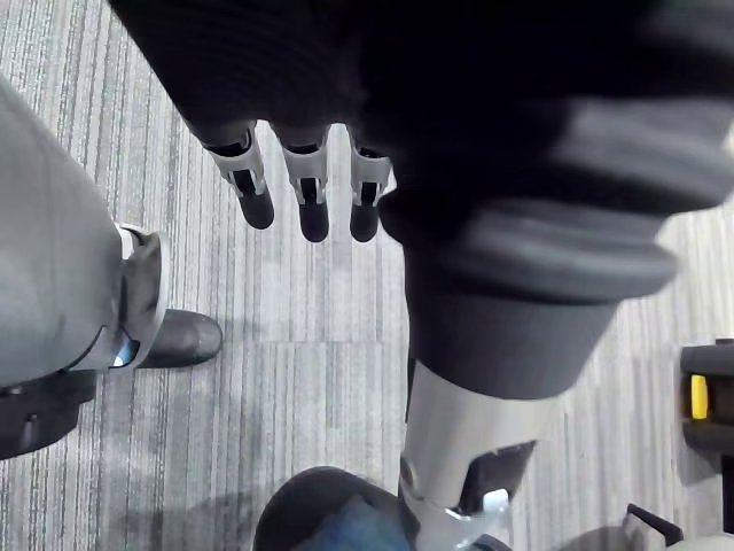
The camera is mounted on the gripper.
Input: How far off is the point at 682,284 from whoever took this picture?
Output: 116.2 cm
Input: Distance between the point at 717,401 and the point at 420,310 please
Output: 134.5 cm
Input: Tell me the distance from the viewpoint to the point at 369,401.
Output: 51.3 cm
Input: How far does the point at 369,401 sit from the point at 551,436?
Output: 46.1 cm
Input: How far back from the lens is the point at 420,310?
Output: 6.9 cm
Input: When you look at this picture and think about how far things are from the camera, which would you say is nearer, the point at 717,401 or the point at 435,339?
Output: the point at 435,339
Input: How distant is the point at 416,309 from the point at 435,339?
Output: 0.7 cm
